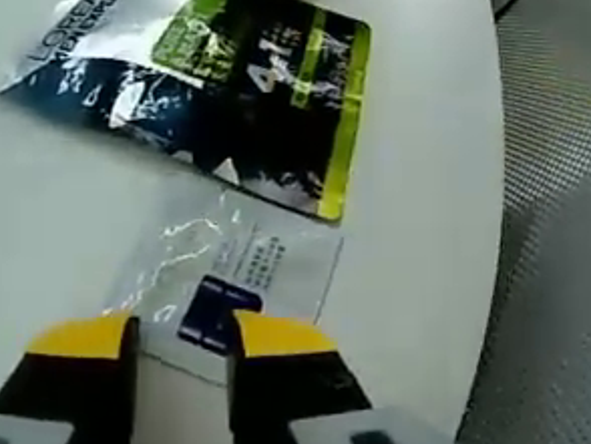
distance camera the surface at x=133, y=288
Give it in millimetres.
129 millimetres

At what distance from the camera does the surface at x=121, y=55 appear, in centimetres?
16.3 centimetres

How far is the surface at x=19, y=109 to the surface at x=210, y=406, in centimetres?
13.8 centimetres

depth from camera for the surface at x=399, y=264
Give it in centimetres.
15.8 centimetres

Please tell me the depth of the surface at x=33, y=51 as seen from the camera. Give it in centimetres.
15.5 centimetres

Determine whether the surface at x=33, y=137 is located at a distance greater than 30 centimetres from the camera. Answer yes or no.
no

